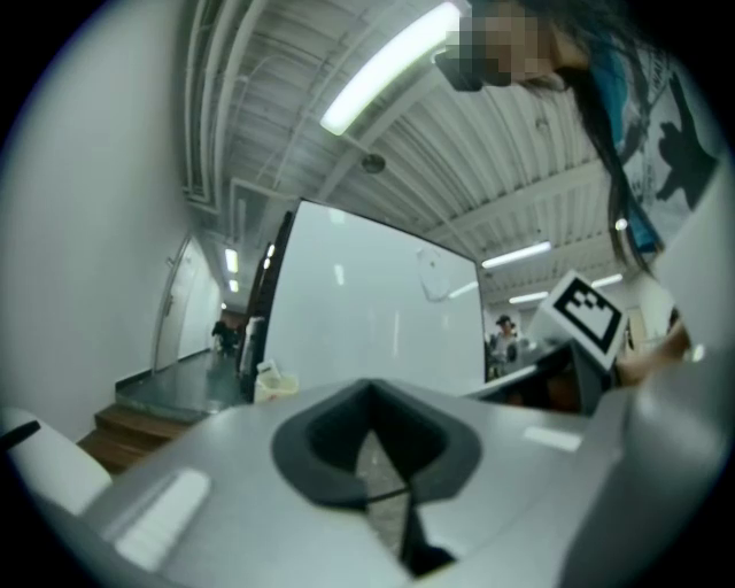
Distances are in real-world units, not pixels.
Operator: If I drew a straight line from point [503, 209] to point [275, 320], how long would it be?
Robot: Roughly 8.9 ft
Operator: From where the camera stands, is point [275, 320] or point [410, 210] closer?
Robot: Point [275, 320]
Operator: How far does point [410, 210] sit from point [277, 279]?
Robot: Roughly 7.4 ft
Operator: Is point [229, 237] or is point [301, 178] the farther one from the camera?
Robot: Point [229, 237]
Operator: Farther one, point [503, 209] or point [357, 137]?
Robot: Point [503, 209]
Operator: camera to point [277, 279] distance pls
Robot: Roughly 2.0 ft
